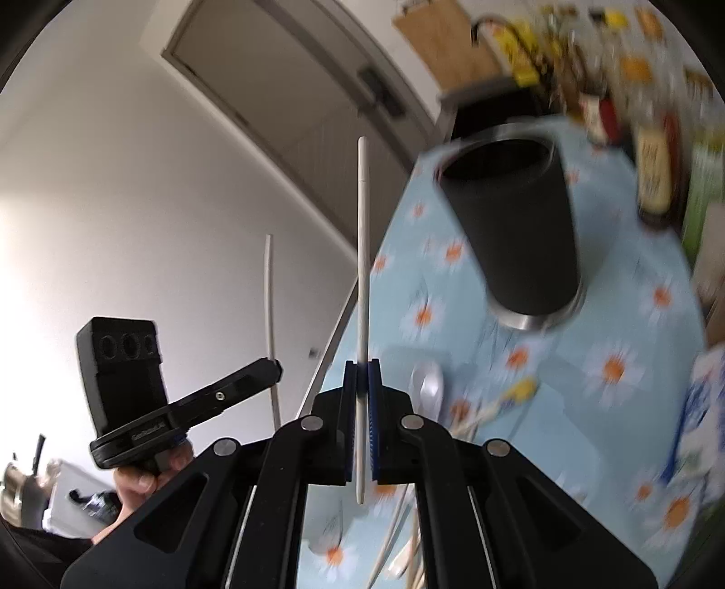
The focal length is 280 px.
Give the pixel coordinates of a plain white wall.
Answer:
(113, 181)

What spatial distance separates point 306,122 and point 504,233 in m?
1.367

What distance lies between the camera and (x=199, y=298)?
46.53 inches

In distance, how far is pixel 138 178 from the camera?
3.057ft

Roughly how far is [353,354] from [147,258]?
117.6cm

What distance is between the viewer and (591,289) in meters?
0.215

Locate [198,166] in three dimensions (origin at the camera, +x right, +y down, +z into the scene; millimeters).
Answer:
(-851, -710, 1169)

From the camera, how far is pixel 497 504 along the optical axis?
0.048 metres

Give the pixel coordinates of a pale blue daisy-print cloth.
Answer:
(612, 376)

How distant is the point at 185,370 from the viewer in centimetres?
109.8

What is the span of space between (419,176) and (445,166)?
429mm

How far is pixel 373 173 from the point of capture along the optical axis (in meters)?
1.345

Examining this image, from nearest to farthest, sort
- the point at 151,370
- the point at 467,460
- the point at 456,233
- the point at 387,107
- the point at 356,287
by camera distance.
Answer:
the point at 467,460 < the point at 151,370 < the point at 456,233 < the point at 387,107 < the point at 356,287

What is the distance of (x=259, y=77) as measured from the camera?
98.1 cm

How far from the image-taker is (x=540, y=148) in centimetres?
16.6

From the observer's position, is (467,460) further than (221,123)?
No

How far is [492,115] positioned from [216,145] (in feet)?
4.546

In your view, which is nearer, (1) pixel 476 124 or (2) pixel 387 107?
(1) pixel 476 124

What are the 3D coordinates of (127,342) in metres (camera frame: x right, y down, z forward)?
(-0.178, 0.032, 0.156)
